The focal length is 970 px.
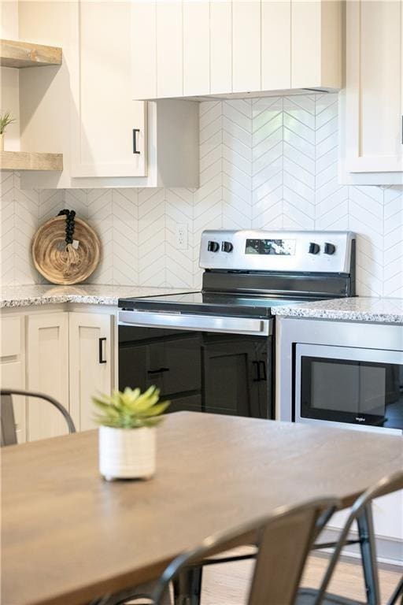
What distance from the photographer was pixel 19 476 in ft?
5.90

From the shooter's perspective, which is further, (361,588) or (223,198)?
(223,198)

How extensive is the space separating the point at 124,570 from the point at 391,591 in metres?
2.11

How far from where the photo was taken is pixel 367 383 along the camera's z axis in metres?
3.37

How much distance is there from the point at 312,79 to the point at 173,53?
685 millimetres

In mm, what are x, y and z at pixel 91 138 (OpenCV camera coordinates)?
(-500, -748, 4410)

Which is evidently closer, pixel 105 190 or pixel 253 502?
pixel 253 502

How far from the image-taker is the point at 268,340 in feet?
11.7

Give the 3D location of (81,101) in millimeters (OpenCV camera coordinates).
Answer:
(-550, -922, 4438)

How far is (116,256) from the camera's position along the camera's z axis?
4762 millimetres

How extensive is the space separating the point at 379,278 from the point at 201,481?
91.9 inches

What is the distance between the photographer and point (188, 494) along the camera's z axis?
5.49ft

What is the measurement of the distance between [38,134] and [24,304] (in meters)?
1.01

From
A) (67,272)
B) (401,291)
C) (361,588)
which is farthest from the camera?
(67,272)

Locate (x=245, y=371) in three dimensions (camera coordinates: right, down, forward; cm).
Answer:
(16, 26, 361)

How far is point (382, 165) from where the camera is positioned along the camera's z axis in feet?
11.6

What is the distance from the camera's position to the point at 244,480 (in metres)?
1.77

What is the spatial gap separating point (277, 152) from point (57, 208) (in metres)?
1.31

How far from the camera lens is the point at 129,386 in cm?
399

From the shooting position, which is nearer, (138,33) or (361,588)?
(361,588)

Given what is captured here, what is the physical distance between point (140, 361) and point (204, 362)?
0.34 metres

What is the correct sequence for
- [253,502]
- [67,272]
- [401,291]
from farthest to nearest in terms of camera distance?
[67,272]
[401,291]
[253,502]

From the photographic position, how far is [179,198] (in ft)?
14.8
